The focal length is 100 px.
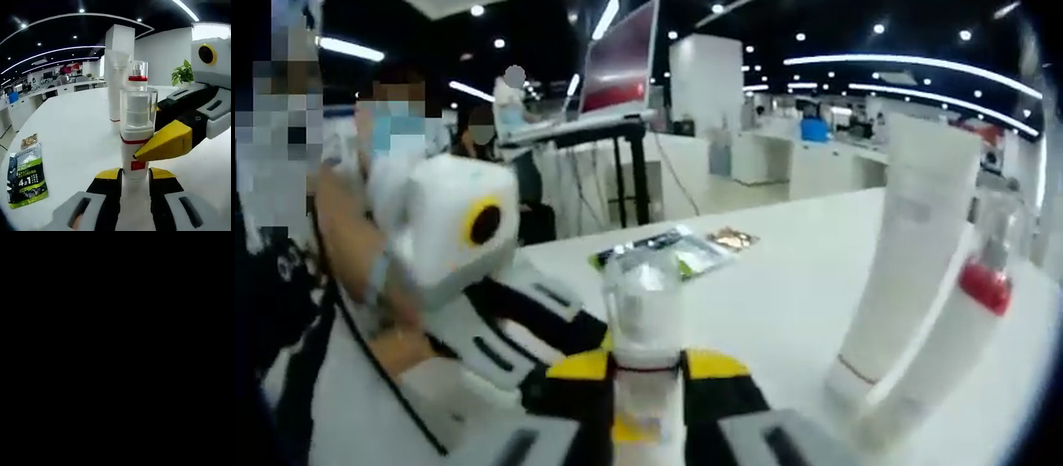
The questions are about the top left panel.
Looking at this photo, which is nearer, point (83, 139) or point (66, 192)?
point (66, 192)

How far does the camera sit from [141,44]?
2.835m

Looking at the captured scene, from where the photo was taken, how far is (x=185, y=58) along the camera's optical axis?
1.677 m

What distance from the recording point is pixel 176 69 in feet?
3.123

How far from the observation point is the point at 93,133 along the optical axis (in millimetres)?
244

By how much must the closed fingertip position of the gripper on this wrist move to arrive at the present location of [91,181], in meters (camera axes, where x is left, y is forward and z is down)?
(0.058, 0.003, 0.037)

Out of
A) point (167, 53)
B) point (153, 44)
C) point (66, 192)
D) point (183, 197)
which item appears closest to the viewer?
point (183, 197)

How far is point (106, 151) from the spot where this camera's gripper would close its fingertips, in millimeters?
76

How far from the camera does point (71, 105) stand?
1.660 ft

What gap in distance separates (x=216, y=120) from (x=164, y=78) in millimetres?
2794

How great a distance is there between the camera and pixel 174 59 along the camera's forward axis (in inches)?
76.90

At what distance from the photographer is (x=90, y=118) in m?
0.328

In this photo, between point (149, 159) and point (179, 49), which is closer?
point (149, 159)

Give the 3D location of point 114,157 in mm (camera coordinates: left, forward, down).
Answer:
(4, 169, 74)

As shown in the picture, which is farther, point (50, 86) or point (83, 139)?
point (50, 86)

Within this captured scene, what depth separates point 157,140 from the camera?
6.9 cm

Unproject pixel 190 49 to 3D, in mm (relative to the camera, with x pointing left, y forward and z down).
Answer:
(-1598, 1475, -1571)

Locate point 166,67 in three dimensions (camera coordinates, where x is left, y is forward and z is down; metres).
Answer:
(-1.282, 2.225, -1.317)

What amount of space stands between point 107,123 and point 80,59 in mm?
5988

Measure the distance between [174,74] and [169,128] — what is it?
1.185 m

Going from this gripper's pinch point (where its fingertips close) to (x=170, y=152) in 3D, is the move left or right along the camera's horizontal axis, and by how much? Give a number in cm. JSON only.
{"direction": "right", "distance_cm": 2.2}

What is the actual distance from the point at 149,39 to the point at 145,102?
359.1cm

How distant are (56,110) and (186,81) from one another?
3.704ft

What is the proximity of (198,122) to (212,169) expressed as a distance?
0.146m

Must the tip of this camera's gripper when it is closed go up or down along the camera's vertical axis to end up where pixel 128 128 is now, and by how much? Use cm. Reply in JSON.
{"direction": "up", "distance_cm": 4.7}

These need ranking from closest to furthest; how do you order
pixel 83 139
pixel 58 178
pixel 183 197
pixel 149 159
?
pixel 183 197 < pixel 149 159 < pixel 58 178 < pixel 83 139

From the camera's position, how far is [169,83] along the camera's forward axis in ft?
7.411
